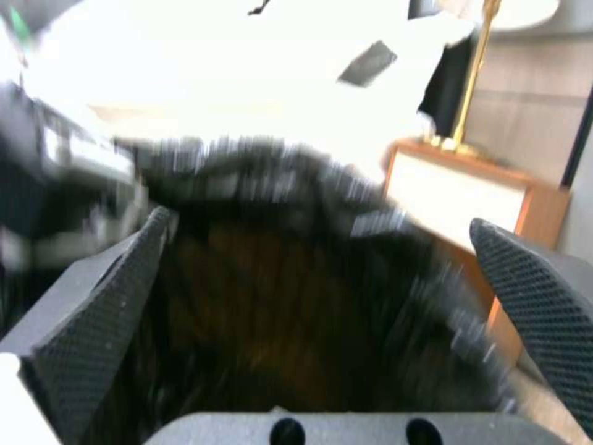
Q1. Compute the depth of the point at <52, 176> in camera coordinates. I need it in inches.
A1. 5.0 in or so.

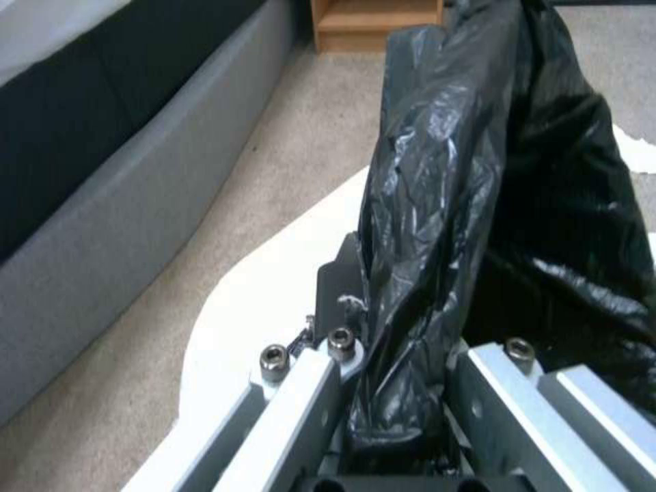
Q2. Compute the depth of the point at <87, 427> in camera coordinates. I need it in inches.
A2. 18.9 in or so.

